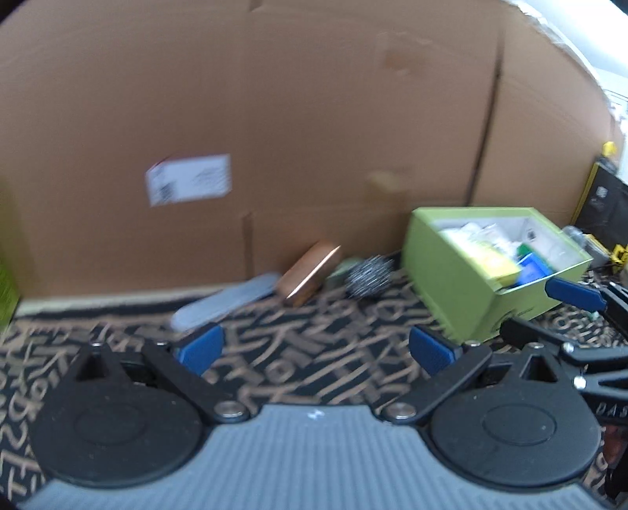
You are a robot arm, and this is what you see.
**Depth to the surface at (516, 88), please. In centimeters, please.**
Approximately 31.4 cm.

**Between the surface at (265, 207) and the surface at (487, 120), how far is it? In centimeters, please.**
Approximately 34.0 cm.

**Distance of the surface at (516, 312) relative to the surface at (438, 119)? In centimeters, please.**
Approximately 25.3 cm.

**What distance is there between the surface at (436, 390) and the surface at (92, 180)? In centimeters, please.**
Approximately 32.1 cm.

**Compare the surface at (438, 119) with the surface at (516, 312): which one is closer to the camera?**
The surface at (516, 312).

**The surface at (436, 390) — depth? In centimeters, please.**
Approximately 6.5 cm.

**What's the depth to the surface at (92, 180)? In centimeters, please.**
Approximately 22.4 cm.

**What's the camera depth reading for the surface at (487, 120)? In centimeters, please.**
Approximately 33.9 cm.

